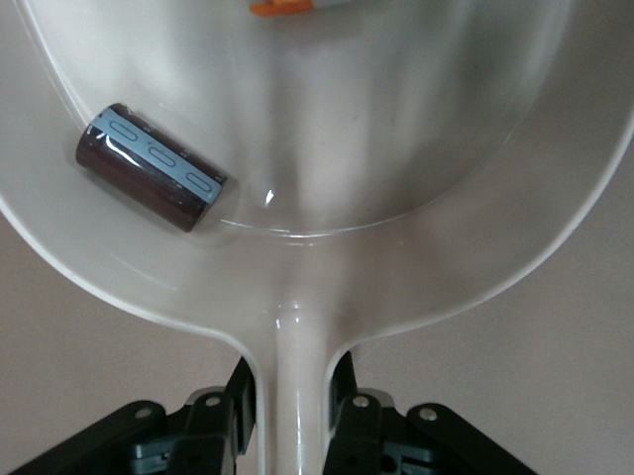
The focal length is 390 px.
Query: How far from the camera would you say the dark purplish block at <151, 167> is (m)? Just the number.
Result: 0.157
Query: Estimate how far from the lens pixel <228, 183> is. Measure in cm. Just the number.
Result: 17.8
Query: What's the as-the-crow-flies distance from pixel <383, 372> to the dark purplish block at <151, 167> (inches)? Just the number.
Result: 6.5
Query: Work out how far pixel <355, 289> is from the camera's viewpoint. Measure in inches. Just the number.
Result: 6.3
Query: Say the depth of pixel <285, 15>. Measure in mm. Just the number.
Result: 151
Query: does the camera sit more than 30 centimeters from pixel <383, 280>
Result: No.
